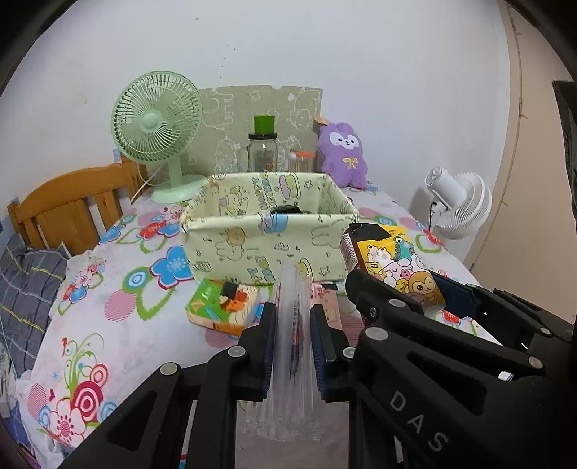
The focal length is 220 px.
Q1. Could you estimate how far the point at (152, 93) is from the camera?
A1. It's 11.3in away.

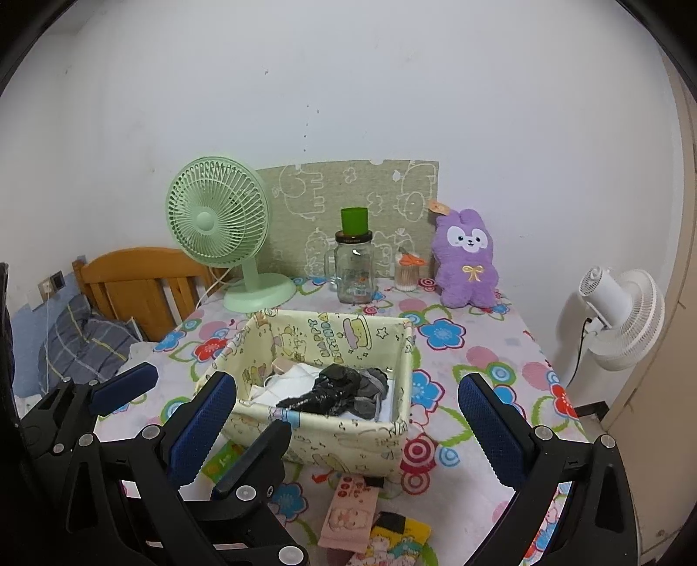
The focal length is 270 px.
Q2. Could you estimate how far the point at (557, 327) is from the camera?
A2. It's 25.5in away.

